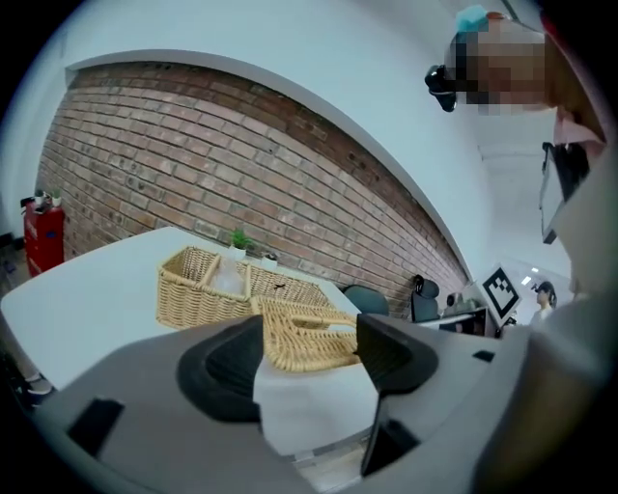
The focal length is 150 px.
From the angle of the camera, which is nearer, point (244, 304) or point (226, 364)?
point (226, 364)

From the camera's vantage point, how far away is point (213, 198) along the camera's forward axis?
0.49 metres

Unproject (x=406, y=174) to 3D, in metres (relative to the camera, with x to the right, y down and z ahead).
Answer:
(0.486, -0.361, 0.605)

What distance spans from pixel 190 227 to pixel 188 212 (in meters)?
0.06

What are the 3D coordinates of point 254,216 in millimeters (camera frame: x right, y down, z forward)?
(-219, -120, 562)

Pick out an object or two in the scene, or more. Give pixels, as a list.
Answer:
- lid [303,338]

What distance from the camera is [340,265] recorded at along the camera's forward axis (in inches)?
29.57

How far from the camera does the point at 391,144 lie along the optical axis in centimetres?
52.4

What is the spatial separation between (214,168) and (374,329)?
662 millimetres

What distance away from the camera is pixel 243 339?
0.219 ft

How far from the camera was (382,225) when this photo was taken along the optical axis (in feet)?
2.57

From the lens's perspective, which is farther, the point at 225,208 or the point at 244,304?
the point at 225,208

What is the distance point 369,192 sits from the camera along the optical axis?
2.309 feet

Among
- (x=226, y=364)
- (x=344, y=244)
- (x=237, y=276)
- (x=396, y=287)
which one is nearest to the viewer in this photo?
(x=226, y=364)

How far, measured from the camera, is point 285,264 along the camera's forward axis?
2.137 feet

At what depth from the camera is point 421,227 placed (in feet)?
3.00

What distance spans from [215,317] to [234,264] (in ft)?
0.37

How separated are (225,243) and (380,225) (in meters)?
0.80
